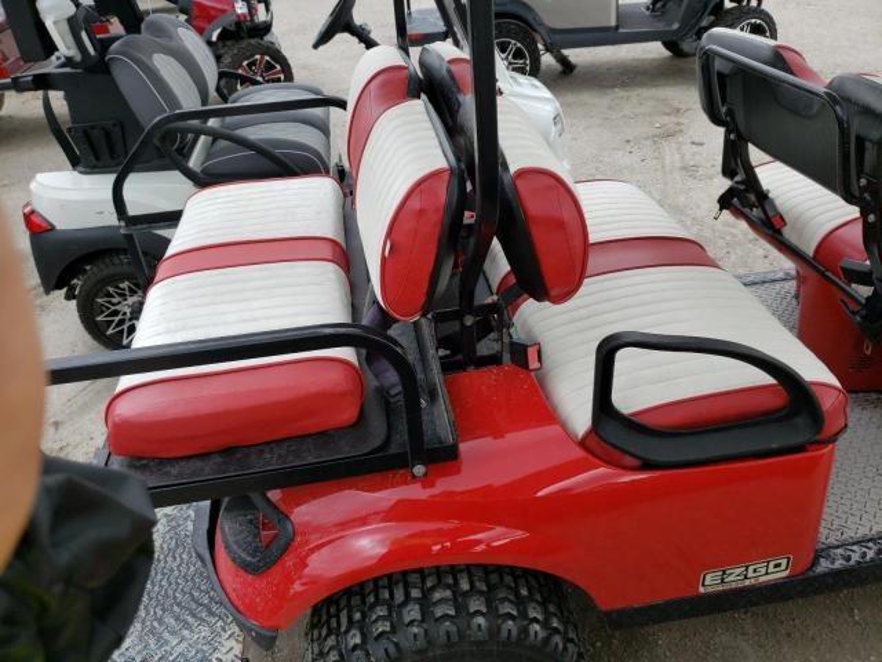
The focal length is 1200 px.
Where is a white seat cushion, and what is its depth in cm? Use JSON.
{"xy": [667, 305], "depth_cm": 218.8}
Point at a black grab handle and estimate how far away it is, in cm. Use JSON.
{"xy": [703, 439], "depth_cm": 193.3}
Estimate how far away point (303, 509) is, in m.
1.893
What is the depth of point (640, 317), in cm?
216.0
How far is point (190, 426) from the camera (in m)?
1.870
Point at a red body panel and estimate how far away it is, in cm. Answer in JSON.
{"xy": [538, 512], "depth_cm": 189.0}
